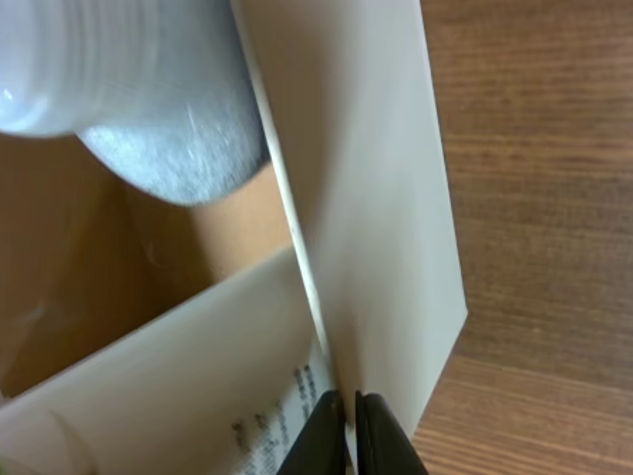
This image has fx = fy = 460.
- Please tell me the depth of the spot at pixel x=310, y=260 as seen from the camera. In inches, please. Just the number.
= 3.8
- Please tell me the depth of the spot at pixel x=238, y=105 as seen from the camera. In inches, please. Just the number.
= 3.6
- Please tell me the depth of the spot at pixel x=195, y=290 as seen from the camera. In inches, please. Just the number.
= 10.3
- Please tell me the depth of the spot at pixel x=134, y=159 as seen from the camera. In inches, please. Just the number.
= 4.0
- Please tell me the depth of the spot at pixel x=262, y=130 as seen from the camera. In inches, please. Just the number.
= 3.7
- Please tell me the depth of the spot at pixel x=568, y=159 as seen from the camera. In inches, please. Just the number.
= 6.0
